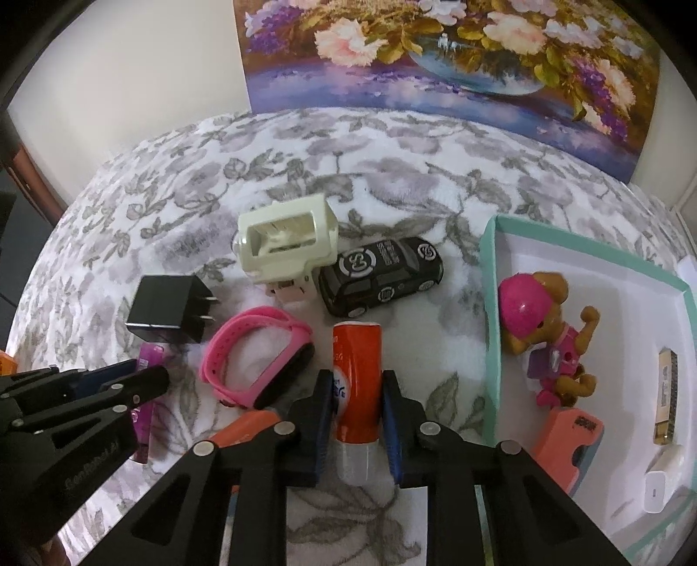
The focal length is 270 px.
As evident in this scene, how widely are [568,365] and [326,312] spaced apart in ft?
0.456

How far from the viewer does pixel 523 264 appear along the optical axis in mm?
156

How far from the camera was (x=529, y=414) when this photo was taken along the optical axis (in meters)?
0.116

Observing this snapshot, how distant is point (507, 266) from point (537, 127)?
25.6 centimetres

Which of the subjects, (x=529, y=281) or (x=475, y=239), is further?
(x=475, y=239)

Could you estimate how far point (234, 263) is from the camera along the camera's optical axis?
0.582 ft

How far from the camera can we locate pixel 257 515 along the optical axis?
0.044m

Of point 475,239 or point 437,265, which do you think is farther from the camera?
point 475,239

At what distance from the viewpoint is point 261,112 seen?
300 mm

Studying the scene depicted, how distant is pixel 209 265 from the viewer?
0.587 ft

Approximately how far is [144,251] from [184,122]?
361 mm

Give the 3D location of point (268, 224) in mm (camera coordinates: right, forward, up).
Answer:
(-44, 131, 43)

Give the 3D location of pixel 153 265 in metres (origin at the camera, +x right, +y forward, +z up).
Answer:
(-0.168, 0.179, 0.035)

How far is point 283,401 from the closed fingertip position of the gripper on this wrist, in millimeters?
41

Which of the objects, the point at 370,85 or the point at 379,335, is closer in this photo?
the point at 379,335

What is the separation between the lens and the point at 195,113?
1.056 feet

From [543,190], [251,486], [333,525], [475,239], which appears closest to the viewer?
[251,486]

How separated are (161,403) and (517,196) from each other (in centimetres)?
31.5

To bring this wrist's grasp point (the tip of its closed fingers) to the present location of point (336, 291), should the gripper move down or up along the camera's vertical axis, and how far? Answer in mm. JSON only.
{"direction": "up", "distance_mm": 45}

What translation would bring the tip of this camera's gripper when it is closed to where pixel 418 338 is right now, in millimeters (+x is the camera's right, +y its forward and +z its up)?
(35, 15, 19)

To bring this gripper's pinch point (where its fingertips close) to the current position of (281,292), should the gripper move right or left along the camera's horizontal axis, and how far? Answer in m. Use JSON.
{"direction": "left", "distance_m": 0.039}

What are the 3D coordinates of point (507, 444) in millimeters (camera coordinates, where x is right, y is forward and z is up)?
(48, 66, -43)

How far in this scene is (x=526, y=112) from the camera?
0.216 meters

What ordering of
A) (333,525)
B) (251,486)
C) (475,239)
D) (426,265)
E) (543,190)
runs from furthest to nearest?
(543,190)
(475,239)
(426,265)
(333,525)
(251,486)

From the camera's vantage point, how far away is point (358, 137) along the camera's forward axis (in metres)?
0.238

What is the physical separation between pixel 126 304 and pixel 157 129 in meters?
0.447

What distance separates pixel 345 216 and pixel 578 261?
7.21 inches
